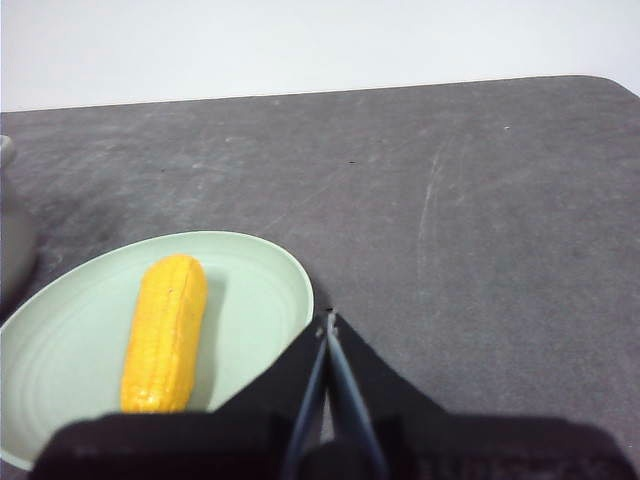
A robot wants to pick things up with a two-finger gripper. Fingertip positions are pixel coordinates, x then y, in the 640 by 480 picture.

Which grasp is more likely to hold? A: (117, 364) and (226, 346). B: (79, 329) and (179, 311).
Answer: A

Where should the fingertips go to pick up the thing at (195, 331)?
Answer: [[115, 358], [228, 338]]

